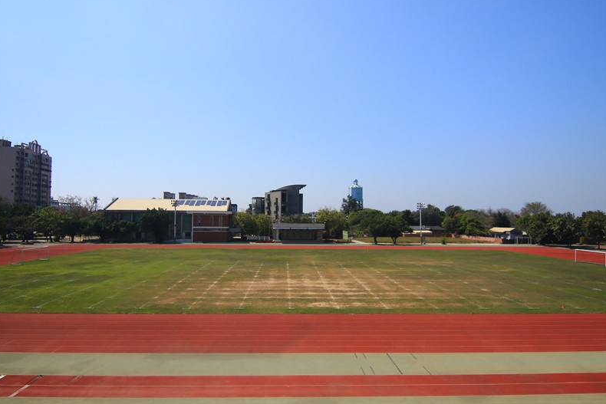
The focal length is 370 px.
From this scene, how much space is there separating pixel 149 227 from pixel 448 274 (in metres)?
52.3

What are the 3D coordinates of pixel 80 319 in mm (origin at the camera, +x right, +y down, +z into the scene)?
(-11352, 5998, 18873)

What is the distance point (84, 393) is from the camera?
11.4 metres

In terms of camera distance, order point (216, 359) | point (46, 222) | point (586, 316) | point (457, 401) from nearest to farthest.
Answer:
point (457, 401), point (216, 359), point (586, 316), point (46, 222)

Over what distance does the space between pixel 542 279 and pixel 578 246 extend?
137 feet

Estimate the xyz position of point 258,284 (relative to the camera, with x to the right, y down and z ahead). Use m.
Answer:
(-3.43, 6.34, 28.37)

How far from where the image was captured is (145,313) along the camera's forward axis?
2000cm

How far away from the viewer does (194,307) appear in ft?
70.4

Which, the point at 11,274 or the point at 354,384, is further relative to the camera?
the point at 11,274

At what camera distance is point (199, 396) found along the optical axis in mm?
11284

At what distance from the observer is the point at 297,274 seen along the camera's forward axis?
33.9 metres

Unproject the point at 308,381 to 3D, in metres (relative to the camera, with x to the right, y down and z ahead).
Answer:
(0.18, 5.92, 12.29)

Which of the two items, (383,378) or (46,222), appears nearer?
(383,378)

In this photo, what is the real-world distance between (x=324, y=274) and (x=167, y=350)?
2030 cm

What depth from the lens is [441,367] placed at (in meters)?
13.5

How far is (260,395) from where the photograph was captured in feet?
37.2

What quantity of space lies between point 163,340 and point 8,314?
10.2 meters

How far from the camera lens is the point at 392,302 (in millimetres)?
23235

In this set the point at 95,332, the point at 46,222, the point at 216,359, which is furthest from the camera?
the point at 46,222

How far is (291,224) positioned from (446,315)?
50570 mm

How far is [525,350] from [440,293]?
10.8 meters

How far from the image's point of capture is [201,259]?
4295 cm

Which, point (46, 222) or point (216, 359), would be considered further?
point (46, 222)
